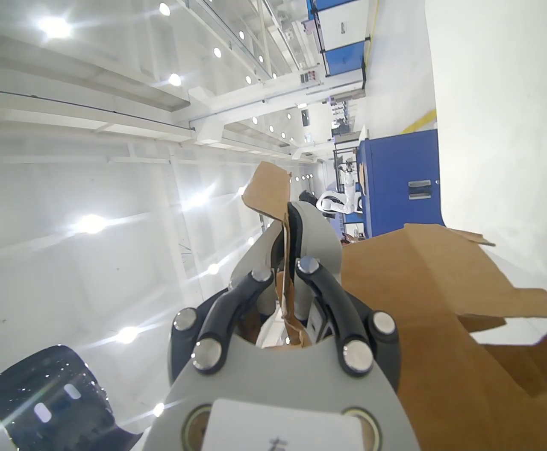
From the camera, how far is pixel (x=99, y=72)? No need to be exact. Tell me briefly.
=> Estimated at 2.8 metres.
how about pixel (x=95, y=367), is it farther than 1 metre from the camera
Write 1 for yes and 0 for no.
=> 1
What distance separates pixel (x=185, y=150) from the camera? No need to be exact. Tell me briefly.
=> 4.6 metres.
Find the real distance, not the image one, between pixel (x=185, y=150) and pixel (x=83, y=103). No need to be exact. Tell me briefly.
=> 2.0 metres or so.
